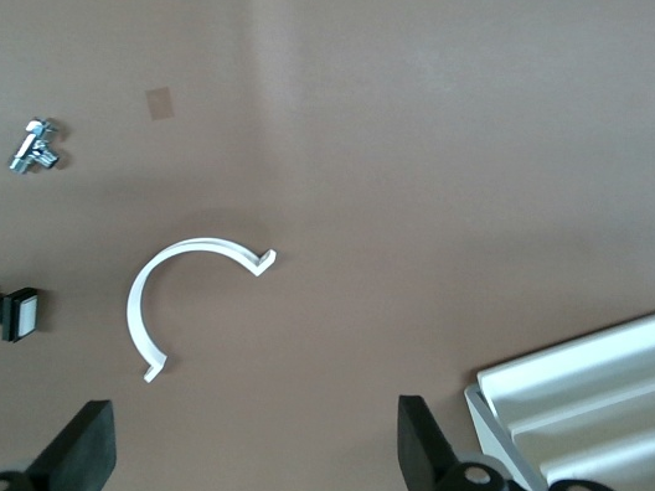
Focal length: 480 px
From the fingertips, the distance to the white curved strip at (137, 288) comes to thirty-eight centimetres.
